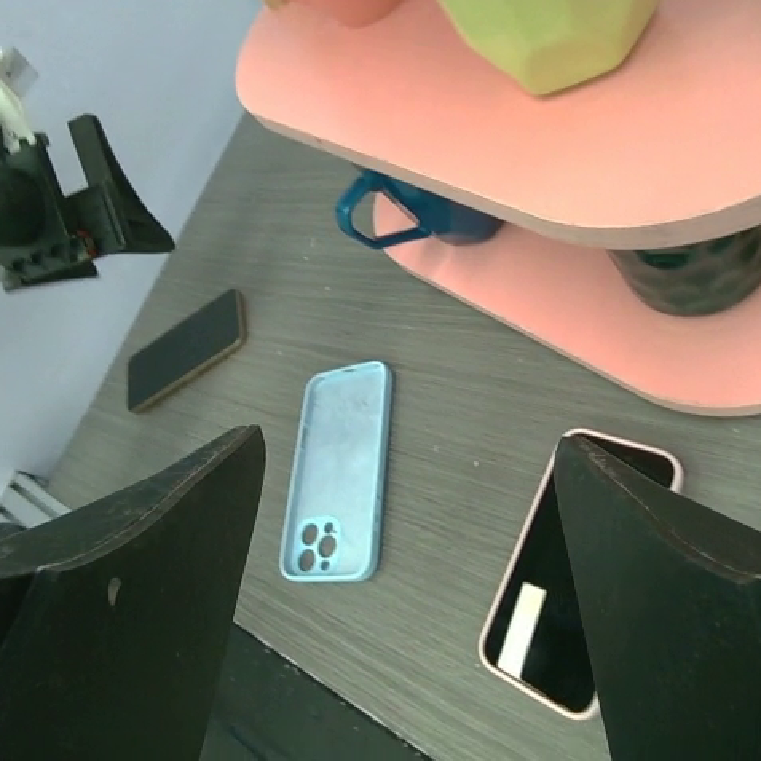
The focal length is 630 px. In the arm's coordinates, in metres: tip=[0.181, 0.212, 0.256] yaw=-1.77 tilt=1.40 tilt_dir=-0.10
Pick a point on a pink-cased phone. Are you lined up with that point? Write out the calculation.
Pink-cased phone: at (530, 602)
Going straight down, the gripper lands at: (652, 598)
Offset right in the image ~ -0.065 m
Offset up in the image ~ 0.002 m
Image right, in the arm's axes = (cos(yaw), sin(yaw)) = (cos(-1.77), sin(-1.77)) = (-0.198, -0.980)
Image up, in the arm's axes = (-sin(yaw), cos(yaw)) = (0.980, -0.198)
Move = offset right * image right + offset up * image up = -0.065 * (-0.198, -0.980) + 0.002 * (0.980, -0.198) = (0.015, 0.063) m
New position = tip + move = (0.181, 0.212) + (0.015, 0.063) = (0.196, 0.275) m
Distance to move = sqrt(0.015**2 + 0.063**2) = 0.065 m
Lined up (within 0.02 m)? 0.065 >= 0.02, so no
